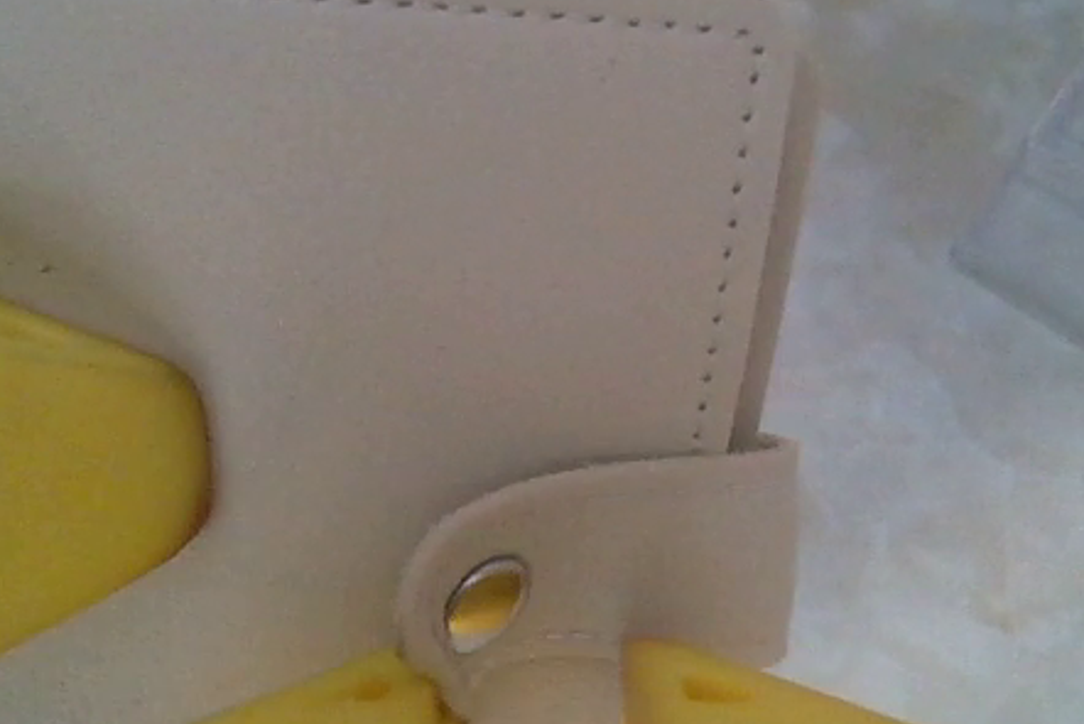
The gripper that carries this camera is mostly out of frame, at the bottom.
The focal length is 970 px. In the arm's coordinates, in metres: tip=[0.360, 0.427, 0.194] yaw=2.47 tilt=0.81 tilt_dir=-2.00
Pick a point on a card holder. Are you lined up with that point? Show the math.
Card holder: at (344, 190)
Spot straight below the gripper: (546, 689)
Gap right in the image ≈ -0.006 m
Gap up in the image ≈ 0.037 m
Image right, in the arm's axes = (cos(yaw), sin(yaw)) = (cos(2.47), sin(2.47)) = (-0.783, 0.622)
Image up, in the arm's axes = (-sin(yaw), cos(yaw)) = (-0.622, -0.783)
Move = gap right × image right + gap up × image up = -0.006 × (-0.783, 0.622) + 0.037 × (-0.622, -0.783) = (-0.018, -0.033) m
Target = tip + move = (0.360, 0.427) + (-0.018, -0.033) = (0.342, 0.394) m
Distance to move = √((-0.018)² + (-0.033)²) = 0.038 m
Lined up (within 0.02 m)? 0.038 ≥ 0.02, so no
